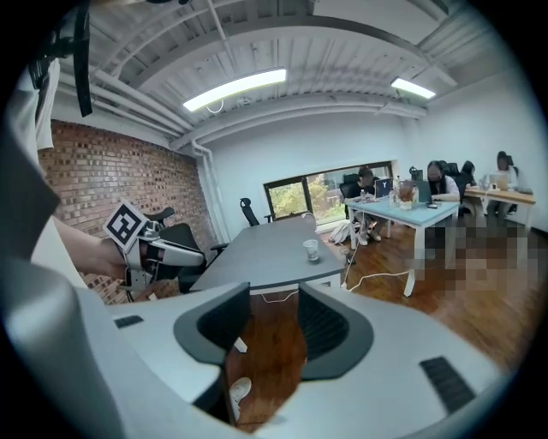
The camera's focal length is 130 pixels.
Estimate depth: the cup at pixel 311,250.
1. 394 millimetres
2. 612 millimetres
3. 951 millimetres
2.
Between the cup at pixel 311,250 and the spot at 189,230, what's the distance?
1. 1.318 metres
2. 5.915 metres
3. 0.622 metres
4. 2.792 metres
1.
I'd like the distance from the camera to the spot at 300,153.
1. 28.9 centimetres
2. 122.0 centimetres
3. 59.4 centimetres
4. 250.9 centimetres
4.
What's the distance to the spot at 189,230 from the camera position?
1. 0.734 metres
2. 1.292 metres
2.
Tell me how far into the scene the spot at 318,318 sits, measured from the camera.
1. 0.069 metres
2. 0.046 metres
1.
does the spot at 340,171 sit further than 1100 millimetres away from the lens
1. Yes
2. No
1.
